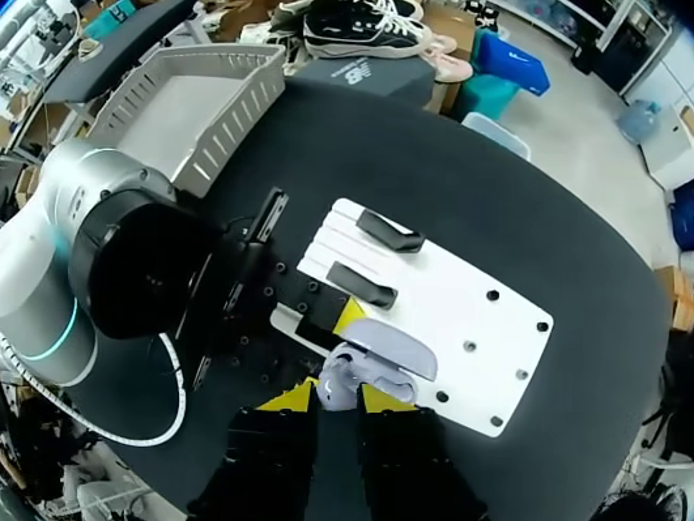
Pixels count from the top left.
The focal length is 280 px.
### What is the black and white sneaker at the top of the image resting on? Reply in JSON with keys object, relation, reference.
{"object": "black and white sneaker", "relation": "on", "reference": "grey shoe box"}

### Measured from the camera, is the surface at 403,196 farther than the open lid at 391,349? Reply YES or NO.
YES

### Is the surface at 314,84 more in the foreground than the surface at 567,297? Reply YES or NO.
NO

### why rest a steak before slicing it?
Resting helps the meat hold onto its juices so less runs out when you cut it.

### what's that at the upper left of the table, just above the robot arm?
It's a grey plastic basket with slotted sides.

### What's the range from the camera to the point at 339,381, in inches? Round it.
5

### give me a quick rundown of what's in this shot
A dark round-edged table holds a white board with black fittings, and a small pale purple case sits open between yellow-tipped gripper fingers. A white and black robot arm reaches in from the left, near a grey plastic basket. Shoes, boxes and other clutter are around the edges of the room.

